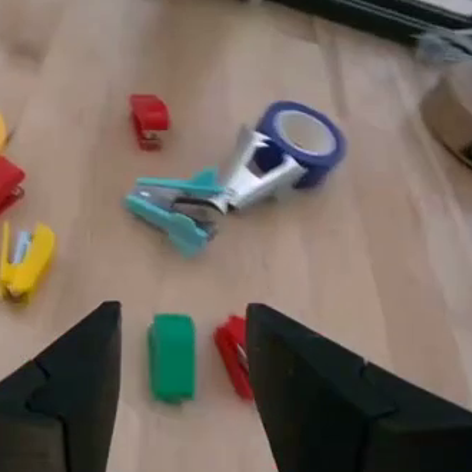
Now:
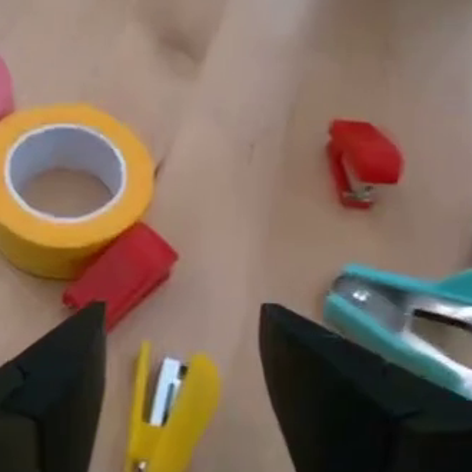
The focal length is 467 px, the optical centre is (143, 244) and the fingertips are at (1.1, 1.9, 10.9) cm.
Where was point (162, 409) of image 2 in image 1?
[19, 256]
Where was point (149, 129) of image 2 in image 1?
[3, 105]
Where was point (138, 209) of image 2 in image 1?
out of view
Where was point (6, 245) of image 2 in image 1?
out of view
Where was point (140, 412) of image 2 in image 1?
[5, 259]
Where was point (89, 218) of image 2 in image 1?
out of view
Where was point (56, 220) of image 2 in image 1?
out of view
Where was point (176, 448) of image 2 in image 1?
[28, 273]
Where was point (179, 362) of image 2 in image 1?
[29, 233]
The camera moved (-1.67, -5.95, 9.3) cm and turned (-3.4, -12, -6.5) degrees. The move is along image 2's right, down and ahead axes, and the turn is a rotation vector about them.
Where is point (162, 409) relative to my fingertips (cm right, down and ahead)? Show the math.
Match in image 1: (19, 256)
Lens distortion: small
Corrected for the turn = (19, 256) rotated by (3.4, 12, 6.5) degrees = (120, 220)
Parallax in y = 220 − 409 = -189 px
Pixels from centre = 220 − 244 = -24 px
Depth = (focal length × move down − pixels from centre × move ahead) ÷ parallax = (467 × (-5.95) − (-24) × 9.3) ÷ (-189) = (-2778.65 − (-223.2)) ÷ (-189) = -2555.45 ÷ (-189) = 13.5 cm
Right of the camera = (x − centre x) × depth ÷ focal length = (162 − 143) × 13.5 ÷ 467 = 0.5 cm
Down from the camera = (y − centre y) × depth ÷ focal length = (409 − 244) × 13.5 ÷ 467 = 4.8 cm
From the fingertips = (right, down, depth) − fingertips = (0.5, 4.8, 13.5) − (1.1, 1.9, 10.9) = (-0.6, 2.9, 2.6) cm
Between the fingers? no
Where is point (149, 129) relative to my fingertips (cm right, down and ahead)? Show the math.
Match in image 1: (3, 105)
Lens distortion: small
Corrected for the turn = (3, 105) rotated by (3.4, 12, 6.5) degrees = (120, 71)
Parallax in y = 71 − 129 = -58 px
Pixels from centre = 71 − 244 = -173 px
Depth = (focal length × move down − pixels from centre × move ahead) ÷ parallax = (467 × (-5.95) − (-173) × 9.3) ÷ (-58) = (-2778.65 − (-1608.9)) ÷ (-58) = -1169.75 ÷ (-58) = 20.2 cm
Right of the camera = (x − centre x) × depth ÷ focal length = (149 − 143) × 20.2 ÷ 467 = 0.3 cm
Down from the camera = (y − centre y) × depth ÷ focal length = (129 − 244) × 20.2 ÷ 467 = -5.0 cm
From the fingertips = (right, down, depth) − fingertips = (0.3, -5.0, 20.2) − (1.1, 1.9, 10.9) = (-0.8, -6.9, 9.3) cm
Between the fingers? no
